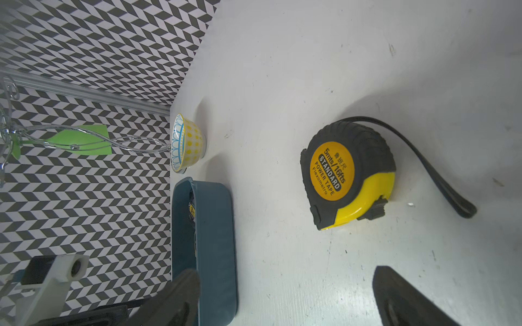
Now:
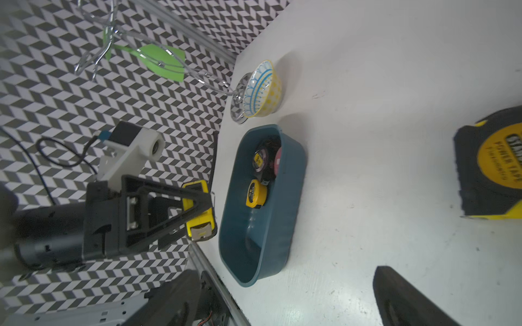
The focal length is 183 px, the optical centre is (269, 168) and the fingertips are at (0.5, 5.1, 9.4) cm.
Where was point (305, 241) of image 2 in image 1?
[246, 279]
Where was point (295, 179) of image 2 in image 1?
[222, 221]
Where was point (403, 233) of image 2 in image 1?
[302, 251]
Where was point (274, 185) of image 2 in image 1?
[196, 235]
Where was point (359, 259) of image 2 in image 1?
[282, 285]
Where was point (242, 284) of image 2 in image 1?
out of view
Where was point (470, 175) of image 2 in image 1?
[311, 193]
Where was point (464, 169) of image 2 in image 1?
[308, 188]
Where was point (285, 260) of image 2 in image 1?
[234, 305]
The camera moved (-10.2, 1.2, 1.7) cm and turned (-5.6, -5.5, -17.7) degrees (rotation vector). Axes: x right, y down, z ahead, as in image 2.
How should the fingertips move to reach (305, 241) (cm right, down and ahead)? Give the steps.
Match in image 1: (246, 279)
Lens distortion: small
With the camera's turn undone = (246, 279) rotated by (5.6, 5.5, 17.7) degrees = (236, 246)
Parallax in x = 236 - 305 = -69 px
Pixels from centre = 236 - 269 = -33 px
Depth = (focal length * move right - pixels from centre * move ahead) / parallax = (183 * (-10.2) - (-33) * 1.7) / (-69) = (-1866.6 - (-56.1)) / (-69) = -1810.5 / (-69) = 26.2 cm
Right of the camera ~ 5.0 cm
Down from the camera ~ 9.7 cm
Offset = (right, down, depth) - fingertips = (5.0, 9.7, 26.2) - (0.5, 5.1, 9.4) = (4.5, 4.6, 16.8) cm
Would closing now pinch that exact spot? no
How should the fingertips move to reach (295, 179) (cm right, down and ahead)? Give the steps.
Match in image 1: (222, 221)
Lens distortion: small
With the camera's turn undone = (222, 221) rotated by (5.6, 5.5, 17.7) degrees = (230, 188)
Parallax in x = 230 - 295 = -65 px
Pixels from centre = 230 - 269 = -39 px
Depth = (focal length * move right - pixels from centre * move ahead) / parallax = (183 * (-10.2) - (-39) * 1.7) / (-65) = (-1866.6 - (-66.3)) / (-65) = -1800.3 / (-65) = 27.7 cm
Right of the camera ~ 3.8 cm
Down from the camera ~ 1.6 cm
Offset = (right, down, depth) - fingertips = (3.8, 1.6, 27.7) - (0.5, 5.1, 9.4) = (3.3, -3.5, 18.3) cm
Would closing now pinch that exact spot? no
